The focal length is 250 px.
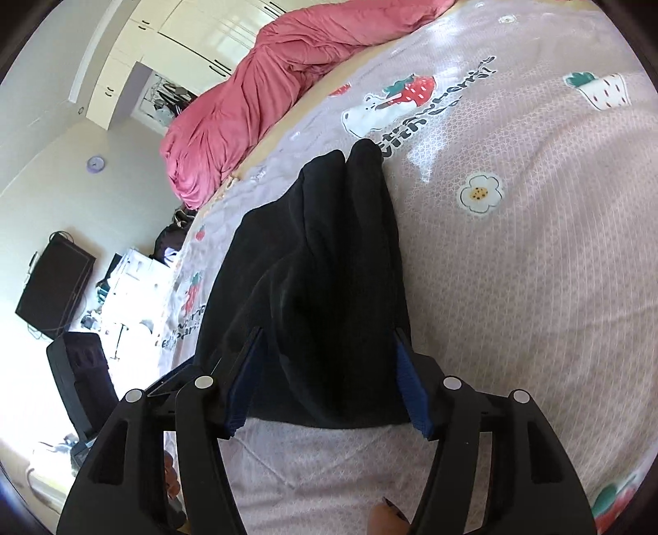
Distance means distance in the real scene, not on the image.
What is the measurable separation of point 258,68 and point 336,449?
1226 mm

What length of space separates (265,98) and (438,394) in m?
1.18

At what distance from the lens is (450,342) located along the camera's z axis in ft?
0.39

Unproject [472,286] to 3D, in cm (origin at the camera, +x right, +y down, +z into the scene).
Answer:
(8.1, 0.9, 12.4)

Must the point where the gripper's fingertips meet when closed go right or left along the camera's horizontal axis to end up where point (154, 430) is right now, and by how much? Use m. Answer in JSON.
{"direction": "left", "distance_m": 0.056}

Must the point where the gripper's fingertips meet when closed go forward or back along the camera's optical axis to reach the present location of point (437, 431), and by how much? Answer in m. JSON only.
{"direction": "back", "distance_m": 0.069}

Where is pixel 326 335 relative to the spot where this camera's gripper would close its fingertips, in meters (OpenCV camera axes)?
(-0.001, -0.001, 0.006)

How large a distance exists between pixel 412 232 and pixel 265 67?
1.10m

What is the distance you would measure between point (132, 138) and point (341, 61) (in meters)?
3.01

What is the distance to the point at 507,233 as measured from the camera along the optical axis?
118 mm

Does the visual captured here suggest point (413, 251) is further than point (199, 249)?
No

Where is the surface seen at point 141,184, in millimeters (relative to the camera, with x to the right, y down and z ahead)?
(-2073, -958, 2141)

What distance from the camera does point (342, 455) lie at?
4.92 inches

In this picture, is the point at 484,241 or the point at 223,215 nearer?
the point at 484,241

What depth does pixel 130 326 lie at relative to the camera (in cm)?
130.0

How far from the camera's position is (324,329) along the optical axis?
0.447ft

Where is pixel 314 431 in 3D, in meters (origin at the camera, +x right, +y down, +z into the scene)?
(-0.008, 0.113, 0.151)

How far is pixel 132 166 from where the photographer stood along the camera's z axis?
2.10 metres

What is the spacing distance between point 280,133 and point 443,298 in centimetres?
80.7

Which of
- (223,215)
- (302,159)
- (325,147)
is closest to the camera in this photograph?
(325,147)

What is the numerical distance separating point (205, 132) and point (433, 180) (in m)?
1.20

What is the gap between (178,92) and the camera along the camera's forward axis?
2.19 meters

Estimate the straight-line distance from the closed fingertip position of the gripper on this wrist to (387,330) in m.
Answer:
0.03

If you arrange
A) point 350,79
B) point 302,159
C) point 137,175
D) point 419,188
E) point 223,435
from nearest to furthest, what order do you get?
point 223,435
point 419,188
point 302,159
point 350,79
point 137,175

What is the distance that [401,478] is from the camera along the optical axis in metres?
0.09

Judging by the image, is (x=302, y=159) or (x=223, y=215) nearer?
(x=302, y=159)

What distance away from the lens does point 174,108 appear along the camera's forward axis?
2.34 meters
